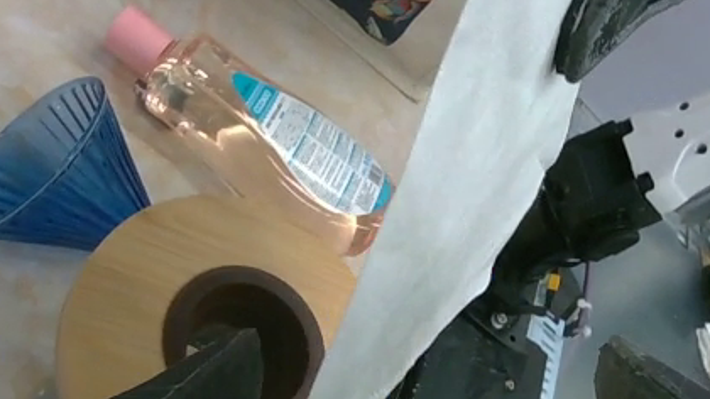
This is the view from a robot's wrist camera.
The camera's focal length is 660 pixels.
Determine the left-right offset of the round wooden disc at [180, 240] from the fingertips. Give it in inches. 3.4 in left.
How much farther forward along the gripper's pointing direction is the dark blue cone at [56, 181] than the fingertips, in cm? 12.7 cm.
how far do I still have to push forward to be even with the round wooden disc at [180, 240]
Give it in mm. 74 mm.
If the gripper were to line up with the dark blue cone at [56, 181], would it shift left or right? Left.
